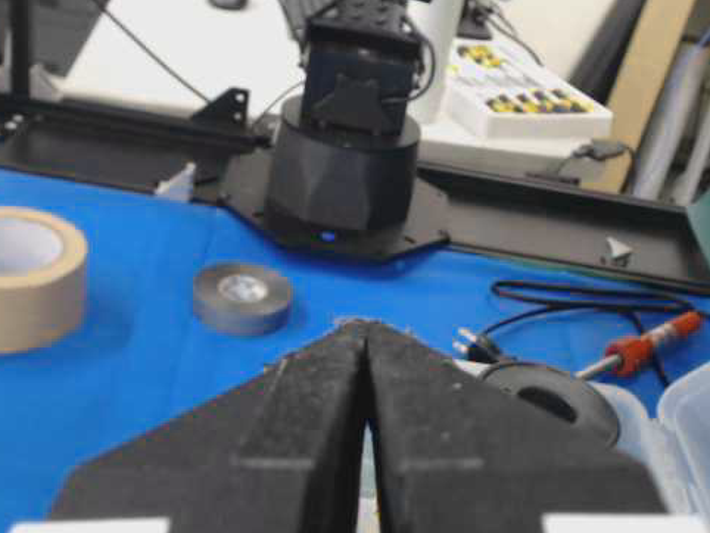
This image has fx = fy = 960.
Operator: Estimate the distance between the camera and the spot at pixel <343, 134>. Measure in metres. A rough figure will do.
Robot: 0.77 meters.
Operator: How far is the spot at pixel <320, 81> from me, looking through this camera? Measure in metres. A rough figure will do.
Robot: 0.73 meters.
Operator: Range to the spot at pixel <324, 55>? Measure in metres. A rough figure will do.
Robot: 0.72 meters.
